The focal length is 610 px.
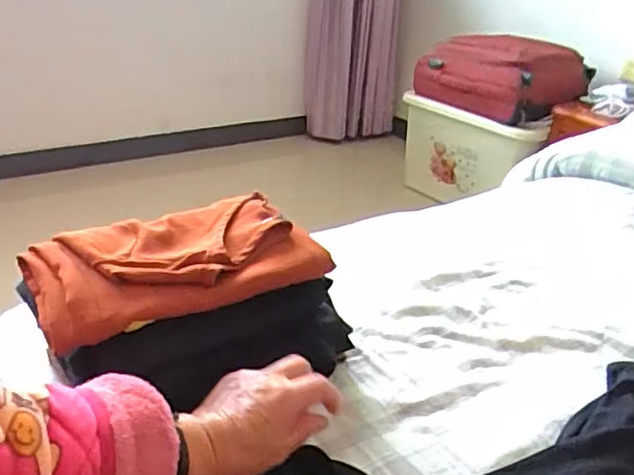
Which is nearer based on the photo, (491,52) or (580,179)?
(580,179)

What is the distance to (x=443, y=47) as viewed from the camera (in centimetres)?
264.3

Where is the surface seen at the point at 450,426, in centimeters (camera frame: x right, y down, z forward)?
(12.6, 18.0, 58.9)

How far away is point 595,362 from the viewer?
720 millimetres

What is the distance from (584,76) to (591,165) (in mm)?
1251

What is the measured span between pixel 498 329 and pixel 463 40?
2.123 metres

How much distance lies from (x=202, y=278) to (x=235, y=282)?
0.104 feet

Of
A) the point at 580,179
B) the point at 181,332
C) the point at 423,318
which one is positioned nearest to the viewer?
the point at 181,332

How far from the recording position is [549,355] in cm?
73.0

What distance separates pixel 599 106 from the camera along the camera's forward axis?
2207mm

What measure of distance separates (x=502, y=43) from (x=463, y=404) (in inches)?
87.90

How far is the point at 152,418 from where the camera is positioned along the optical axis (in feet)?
1.221

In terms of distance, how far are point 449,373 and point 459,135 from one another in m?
1.952

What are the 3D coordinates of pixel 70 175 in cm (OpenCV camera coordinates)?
(-107.4, -26.9, 257.8)

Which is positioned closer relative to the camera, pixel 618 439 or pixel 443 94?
pixel 618 439

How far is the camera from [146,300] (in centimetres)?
50.8

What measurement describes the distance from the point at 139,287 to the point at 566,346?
0.511m

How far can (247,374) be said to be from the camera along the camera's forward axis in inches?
19.06

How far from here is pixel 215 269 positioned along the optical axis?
552 millimetres

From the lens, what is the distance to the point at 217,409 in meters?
0.452

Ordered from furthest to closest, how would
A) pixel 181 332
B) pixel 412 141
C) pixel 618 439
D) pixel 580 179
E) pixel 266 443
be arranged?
pixel 412 141
pixel 580 179
pixel 618 439
pixel 181 332
pixel 266 443

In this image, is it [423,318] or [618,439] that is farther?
[423,318]

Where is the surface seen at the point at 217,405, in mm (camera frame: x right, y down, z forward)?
(-75, 128, 455)
